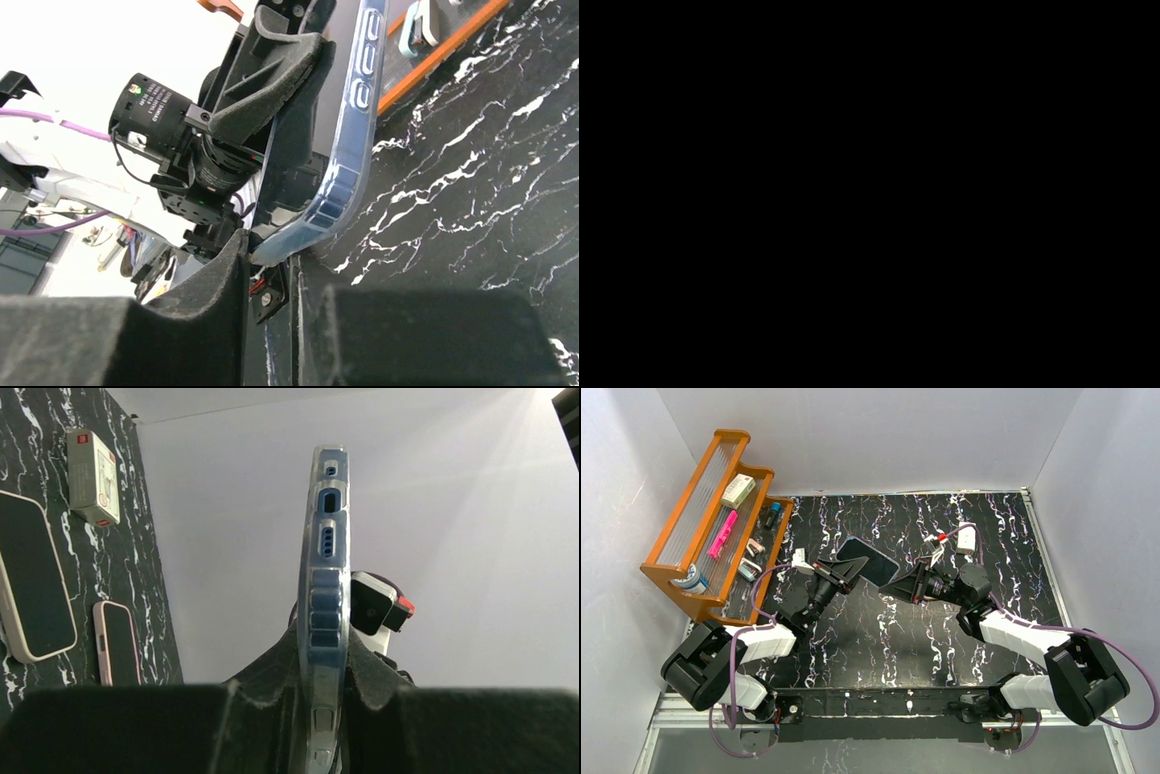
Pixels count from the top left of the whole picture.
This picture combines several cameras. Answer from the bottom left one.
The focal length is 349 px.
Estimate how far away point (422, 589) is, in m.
0.757
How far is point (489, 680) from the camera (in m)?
0.757
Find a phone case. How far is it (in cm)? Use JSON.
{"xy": [325, 541], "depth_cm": 8.8}
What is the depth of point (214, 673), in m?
0.714
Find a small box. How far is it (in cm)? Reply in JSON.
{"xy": [94, 464], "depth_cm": 43.2}
